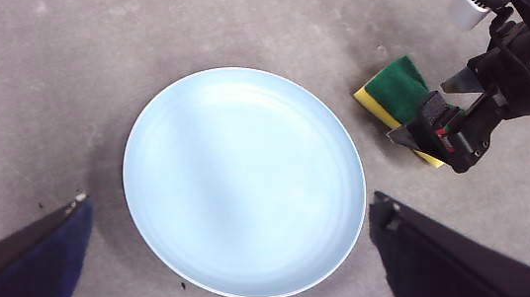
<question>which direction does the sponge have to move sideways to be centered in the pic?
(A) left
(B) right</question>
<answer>(A) left</answer>
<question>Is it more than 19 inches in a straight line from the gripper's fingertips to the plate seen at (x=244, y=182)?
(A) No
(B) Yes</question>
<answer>(A) No</answer>
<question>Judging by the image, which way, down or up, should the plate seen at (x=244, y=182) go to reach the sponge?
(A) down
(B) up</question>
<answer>(B) up</answer>
